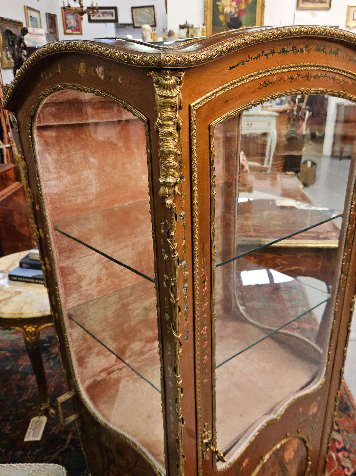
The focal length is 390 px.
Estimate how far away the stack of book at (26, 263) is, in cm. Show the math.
Endpoints: (36, 247), (36, 283)
Actual span: about 18.5 cm
Apparent span = 283 - 247 = 36 px
Depth = focal length * actual span / apparent span = 390 * 18.5 / 36 = 200.4 cm
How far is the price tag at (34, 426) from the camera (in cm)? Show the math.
Endpoints: (40, 415), (31, 441)
Actual span: about 13.2 cm
Apparent span = sqrt((40 - 31)^2 + (441 - 415)^2) = 28 px
Depth = focal length * actual span / apparent span = 390 * 13.2 / 28 = 183.9 cm
